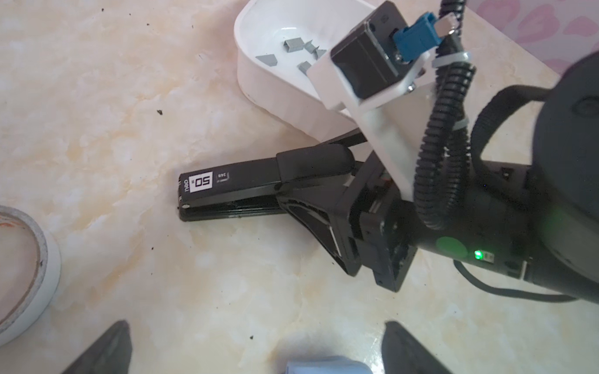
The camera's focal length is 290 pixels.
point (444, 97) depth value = 13.6cm
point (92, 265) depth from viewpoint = 20.9cm
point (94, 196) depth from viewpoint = 22.8cm
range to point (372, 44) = 13.9cm
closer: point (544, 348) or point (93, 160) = Point (93, 160)
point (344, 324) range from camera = 26.0cm
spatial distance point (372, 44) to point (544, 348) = 32.4cm
